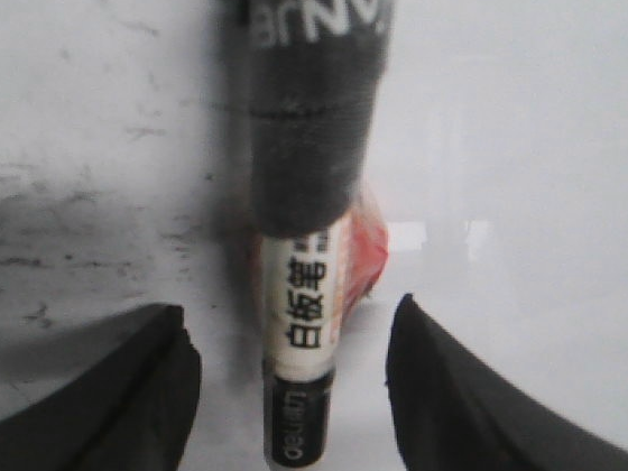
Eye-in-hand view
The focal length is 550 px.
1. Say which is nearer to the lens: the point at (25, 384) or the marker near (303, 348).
the marker near (303, 348)
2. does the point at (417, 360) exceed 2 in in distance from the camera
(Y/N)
Y
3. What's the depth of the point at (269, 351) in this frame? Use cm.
10.9 cm
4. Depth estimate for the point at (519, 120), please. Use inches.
4.8 in
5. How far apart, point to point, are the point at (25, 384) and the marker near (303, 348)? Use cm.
8.3 cm
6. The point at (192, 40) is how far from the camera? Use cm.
9.4 cm
